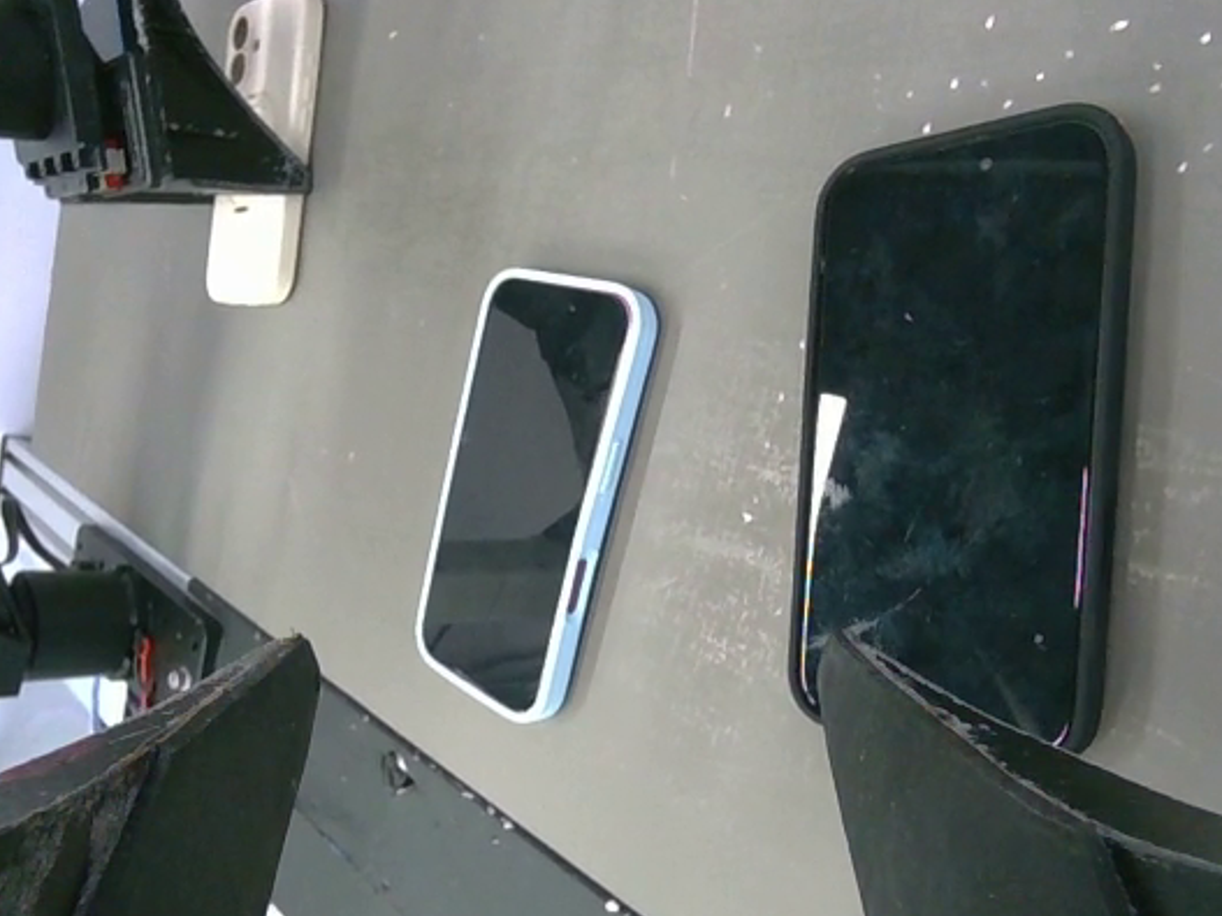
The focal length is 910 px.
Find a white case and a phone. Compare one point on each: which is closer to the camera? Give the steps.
White case: at (274, 35), depth ≈ 44.0 cm
Phone: at (562, 344), depth ≈ 30.4 cm
Compare the depths: 30.4 < 44.0
Closer: phone
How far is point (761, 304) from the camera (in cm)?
26.7
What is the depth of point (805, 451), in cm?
24.4
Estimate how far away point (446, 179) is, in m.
0.366
